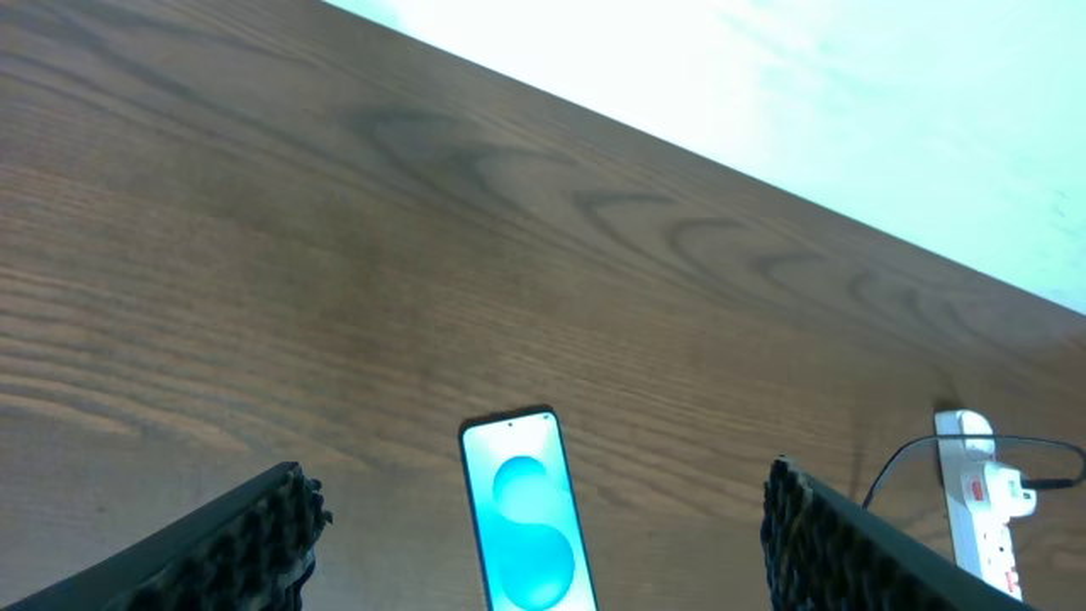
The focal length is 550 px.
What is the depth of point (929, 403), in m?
0.60
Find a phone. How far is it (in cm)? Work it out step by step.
Pixel: (533, 557)
Opposite edges: (473, 526), (575, 506)
Apparent size = sqrt((575 - 473)**2 + (526 - 506)**2) = 104 px
Real size ~ 7.4 cm
Distance from the camera = focal length * real size / apparent size = 550 * 7.4 / 104 = 39.1 cm
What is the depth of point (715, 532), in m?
0.45
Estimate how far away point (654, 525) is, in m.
0.43
